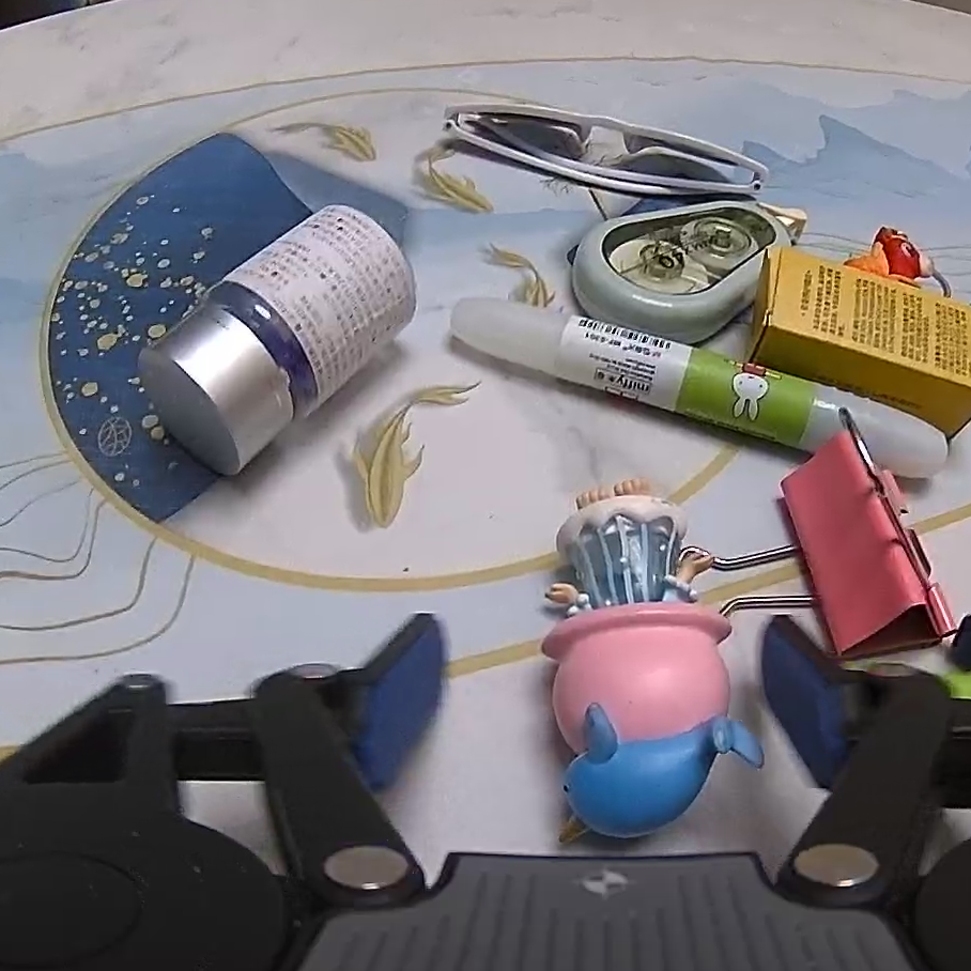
What is the longest measurement of the white-green tube, in m? A rough figure will do. Digits only.
0.15
Grasp planning: width of the white-green tube, in m? A rough figure will do. Digits only.
0.02
How far apart, point to point, are the white-green tube located at (673, 376) and the yellow box located at (892, 342), in m? A rough figure will do. Digits only.
0.06
Estimate how far from the lens the figurine located at (643, 680) is. [m] A rough figure will do. Digits only.
0.13
the depth at the yellow box located at (892, 342), in m? A rough figure will do. Digits only.
0.22
